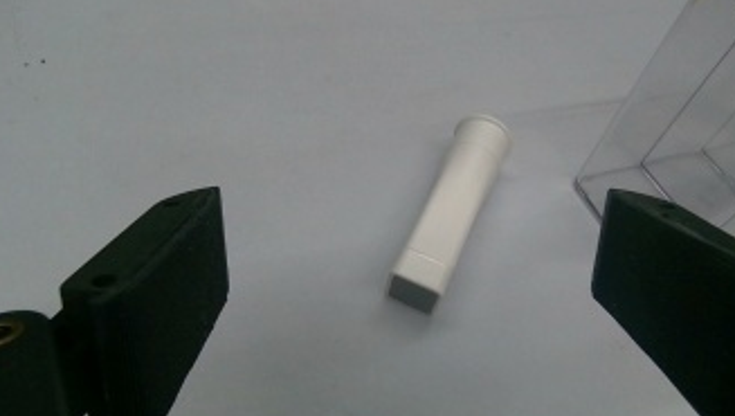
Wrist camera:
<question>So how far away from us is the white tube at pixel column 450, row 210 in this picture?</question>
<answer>185 millimetres</answer>
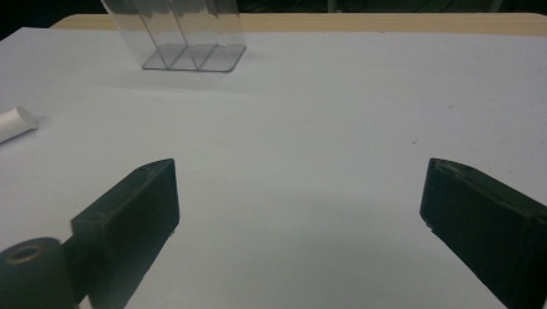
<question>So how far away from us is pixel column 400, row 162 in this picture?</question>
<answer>212 millimetres</answer>
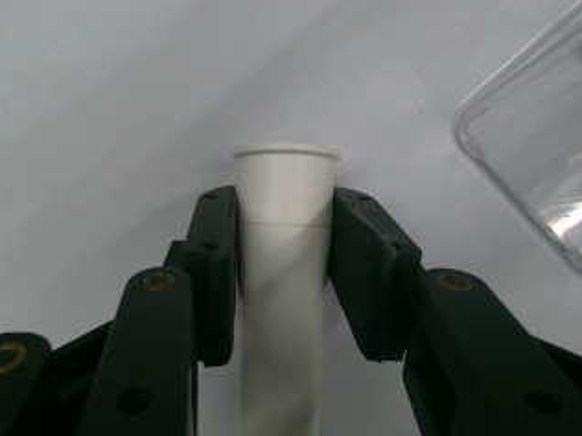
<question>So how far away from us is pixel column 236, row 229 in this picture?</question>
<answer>93 millimetres</answer>
